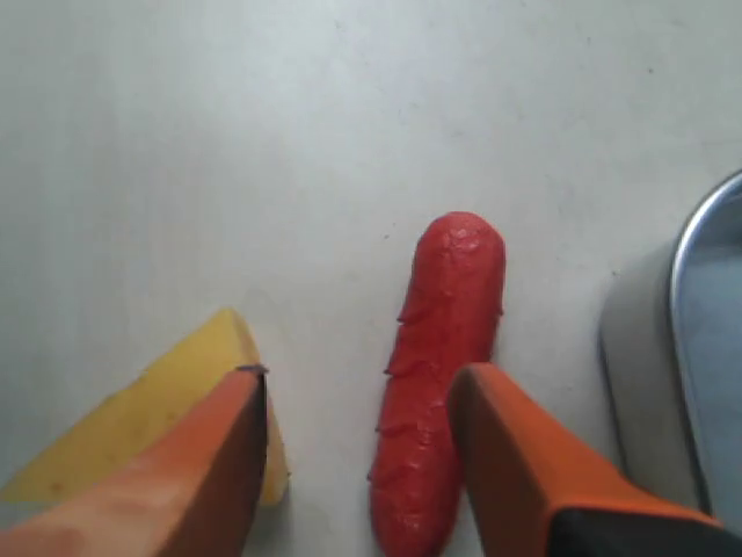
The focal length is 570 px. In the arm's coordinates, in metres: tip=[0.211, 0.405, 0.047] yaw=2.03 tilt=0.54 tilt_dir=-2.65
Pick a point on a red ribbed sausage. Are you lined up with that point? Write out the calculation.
Red ribbed sausage: at (446, 349)
Spot straight below the gripper: (367, 391)
Gap right in the image: about 0.021 m
Gap up in the image: about 0.013 m
Image right, in the arm's axes = (cos(yaw), sin(yaw)) = (cos(2.03), sin(2.03)) = (-0.443, 0.896)
Image up, in the arm's axes = (-sin(yaw), cos(yaw)) = (-0.896, -0.443)
Move = gap right * image right + gap up * image up = 0.021 * (-0.443, 0.896) + 0.013 * (-0.896, -0.443) = (-0.021, 0.013) m
Goal = tip + move = (0.211, 0.405) + (-0.021, 0.013) = (0.190, 0.418) m
Length of the move = sqrt((-0.021)^2 + 0.013^2) = 0.025 m
Lined up (within 0.02 m)? 0.025 >= 0.02, so no
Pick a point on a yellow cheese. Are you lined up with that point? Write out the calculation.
Yellow cheese: at (173, 406)
Spot straight below the gripper: (367, 391)
Gap right in the image: about -0.049 m
Gap up in the image: about -0.002 m
Image right, in the arm's axes = (cos(yaw), sin(yaw)) = (cos(2.03), sin(2.03)) = (-0.443, 0.896)
Image up, in the arm's axes = (-sin(yaw), cos(yaw)) = (-0.896, -0.443)
Move = gap right * image right + gap up * image up = -0.049 * (-0.443, 0.896) + (-0.002) * (-0.896, -0.443) = (0.023, -0.043) m
Goal = tip + move = (0.211, 0.405) + (0.023, -0.043) = (0.234, 0.362) m
Length of the move = sqrt(0.023^2 + (-0.043)^2) = 0.049 m
Lined up (within 0.02 m)? 0.049 >= 0.02, so no
